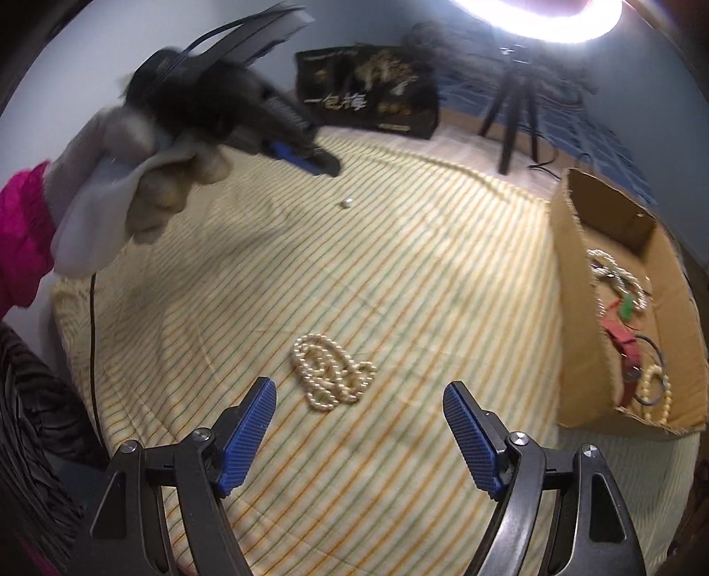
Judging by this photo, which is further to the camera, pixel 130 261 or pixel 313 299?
pixel 130 261

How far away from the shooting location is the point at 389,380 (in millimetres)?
171

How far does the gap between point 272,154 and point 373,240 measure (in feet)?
0.393

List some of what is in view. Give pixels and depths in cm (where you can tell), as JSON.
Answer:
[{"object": "cardboard box", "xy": [576, 319], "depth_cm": 14.8}, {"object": "coiled pearl necklace", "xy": [330, 377]}]

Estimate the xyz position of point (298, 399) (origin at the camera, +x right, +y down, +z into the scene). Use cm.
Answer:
(-3.8, 6.0, 16.8)

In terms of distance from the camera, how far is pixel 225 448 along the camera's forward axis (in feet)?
0.222

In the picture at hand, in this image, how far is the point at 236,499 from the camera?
0.435ft

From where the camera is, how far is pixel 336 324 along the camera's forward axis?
0.639ft

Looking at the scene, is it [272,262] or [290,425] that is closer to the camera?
[290,425]

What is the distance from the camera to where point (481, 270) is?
0.691 ft

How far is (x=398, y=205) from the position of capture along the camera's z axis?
0.260m

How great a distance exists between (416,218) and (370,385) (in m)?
0.164

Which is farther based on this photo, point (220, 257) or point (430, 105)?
point (430, 105)

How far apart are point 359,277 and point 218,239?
0.161 m

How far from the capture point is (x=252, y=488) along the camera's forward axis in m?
0.137

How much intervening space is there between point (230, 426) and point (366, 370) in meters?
0.108

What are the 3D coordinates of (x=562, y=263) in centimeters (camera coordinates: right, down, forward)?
(18.4, -3.9, 19.1)

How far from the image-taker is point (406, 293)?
0.204 metres
